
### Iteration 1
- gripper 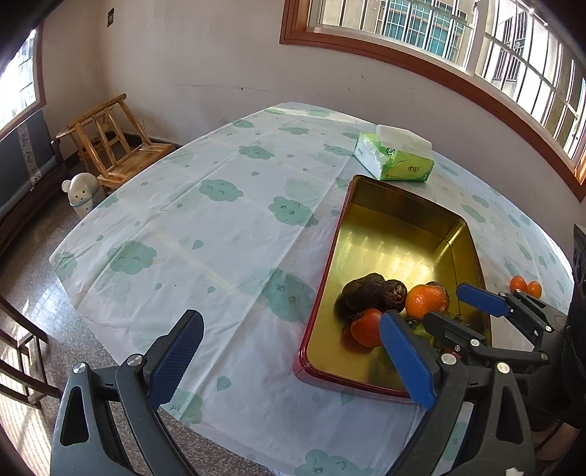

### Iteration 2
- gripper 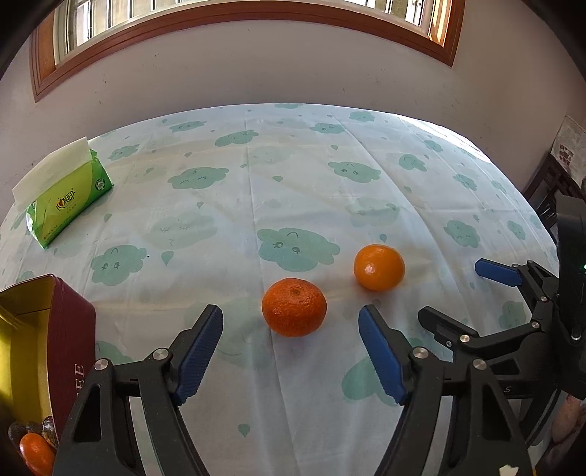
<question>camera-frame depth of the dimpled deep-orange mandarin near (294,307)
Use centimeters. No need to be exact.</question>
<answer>It's roughly 12 centimetres from the lens.</answer>
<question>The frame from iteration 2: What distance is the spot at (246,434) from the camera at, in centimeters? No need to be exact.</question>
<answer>10 centimetres, roughly.</answer>
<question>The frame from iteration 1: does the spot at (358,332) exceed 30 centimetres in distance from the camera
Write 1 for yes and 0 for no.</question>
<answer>0</answer>
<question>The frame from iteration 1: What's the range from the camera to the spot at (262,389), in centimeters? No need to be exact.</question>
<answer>The spot at (262,389) sits about 15 centimetres away.</answer>
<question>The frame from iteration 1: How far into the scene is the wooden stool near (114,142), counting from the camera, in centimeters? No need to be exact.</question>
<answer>83 centimetres from the camera.</answer>
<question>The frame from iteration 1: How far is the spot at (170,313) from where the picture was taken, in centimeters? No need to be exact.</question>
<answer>Somewhere near 18 centimetres.</answer>
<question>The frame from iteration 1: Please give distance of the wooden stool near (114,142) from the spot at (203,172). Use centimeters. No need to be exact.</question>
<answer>106 centimetres</answer>
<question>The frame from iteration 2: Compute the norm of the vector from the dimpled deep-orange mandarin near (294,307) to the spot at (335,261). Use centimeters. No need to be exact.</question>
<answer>Approximately 7 centimetres.</answer>
